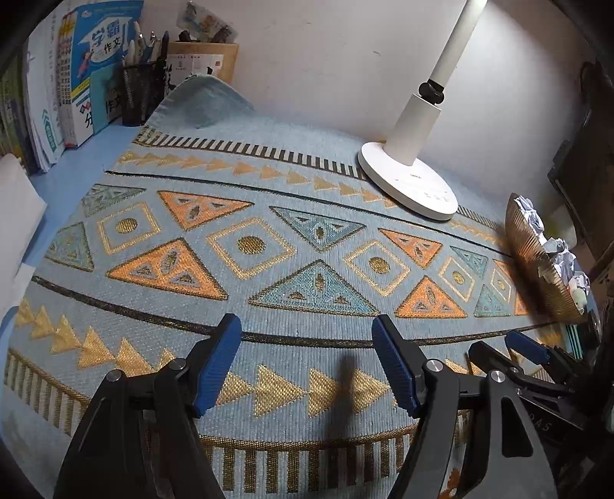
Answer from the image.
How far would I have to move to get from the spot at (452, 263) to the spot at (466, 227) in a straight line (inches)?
4.3

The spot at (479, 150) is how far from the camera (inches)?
13.2

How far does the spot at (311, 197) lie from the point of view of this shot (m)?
0.214

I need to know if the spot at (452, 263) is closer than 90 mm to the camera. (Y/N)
N

